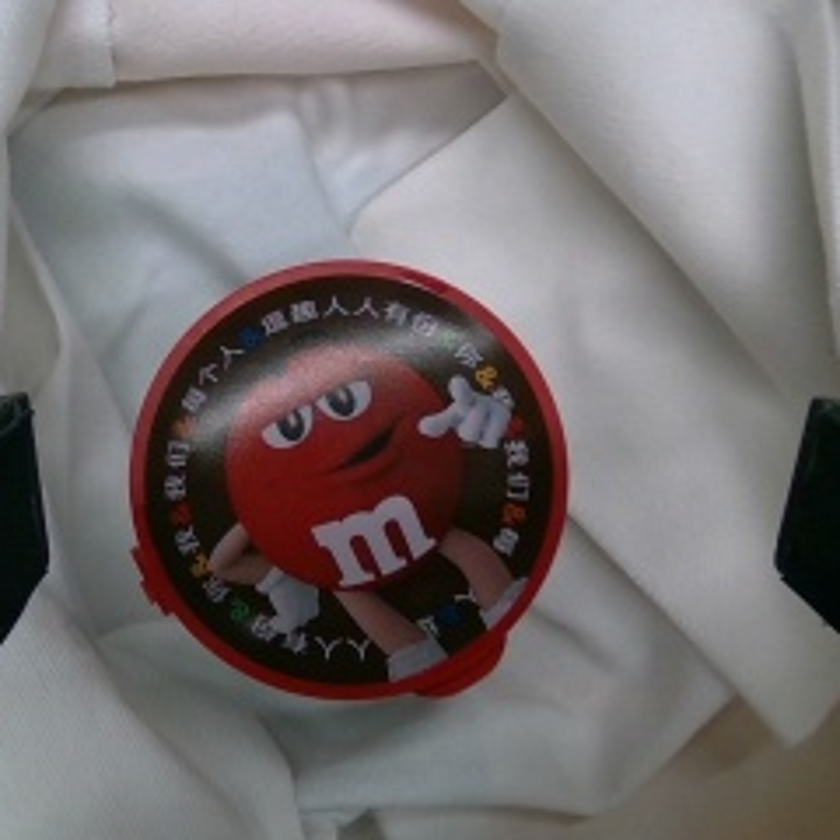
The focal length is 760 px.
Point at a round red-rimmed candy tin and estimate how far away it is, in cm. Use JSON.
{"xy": [348, 470], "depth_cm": 10.8}
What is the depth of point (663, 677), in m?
0.161
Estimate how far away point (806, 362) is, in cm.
15.8
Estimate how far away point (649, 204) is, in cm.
16.3
